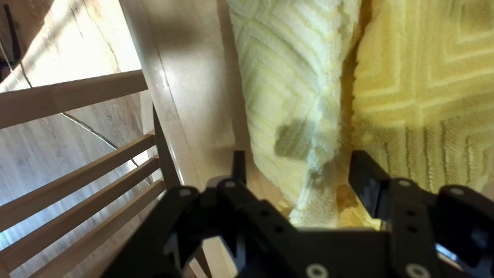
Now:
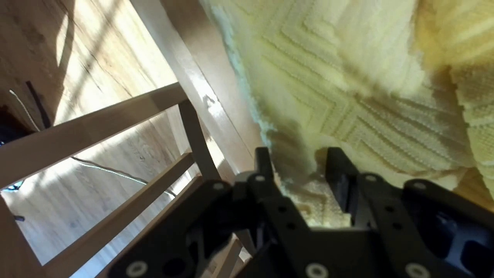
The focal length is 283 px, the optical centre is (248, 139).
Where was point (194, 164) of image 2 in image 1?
[154, 146]
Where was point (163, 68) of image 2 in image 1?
hidden
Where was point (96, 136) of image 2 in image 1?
[63, 107]
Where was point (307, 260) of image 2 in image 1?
on the gripper
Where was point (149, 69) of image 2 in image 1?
hidden
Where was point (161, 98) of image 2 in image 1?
[136, 80]
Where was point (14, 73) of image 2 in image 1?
out of view
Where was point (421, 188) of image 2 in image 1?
on the gripper
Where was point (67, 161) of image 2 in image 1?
hidden
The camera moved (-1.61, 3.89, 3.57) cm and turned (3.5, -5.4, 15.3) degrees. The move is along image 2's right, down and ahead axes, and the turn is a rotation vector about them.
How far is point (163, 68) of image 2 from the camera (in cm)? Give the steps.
Match in image 1: hidden, so can't triangulate
Depth by eye ≈ 101.3 cm
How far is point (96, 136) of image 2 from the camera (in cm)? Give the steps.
Match in image 1: (63, 107)
Lens distortion: small
Corrected for the turn = (63, 107) rotated by (-3.5, 5.4, -15.3) degrees = (99, 169)
Disparity in y = 169 − 136 = 33 px
Pixels from centre = 169 − 139 = 30 px
Depth = (focal length × move down − pixels from centre × move ahead) / disparity = (283 × 3.89 − 30 × 3.57) / 33 = (1100.87 − 107.1) / 33 = 993.77 / 33 = 30.1 cm
